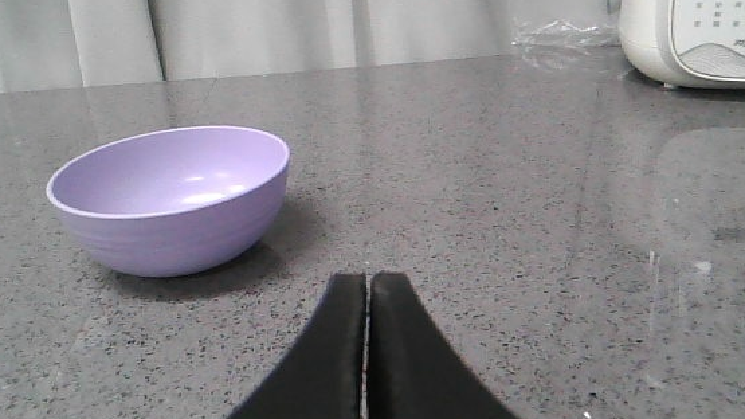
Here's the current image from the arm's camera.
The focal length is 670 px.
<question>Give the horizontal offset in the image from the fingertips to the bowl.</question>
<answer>left: 10.3 cm</answer>
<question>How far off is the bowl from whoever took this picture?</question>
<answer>32.6 cm</answer>
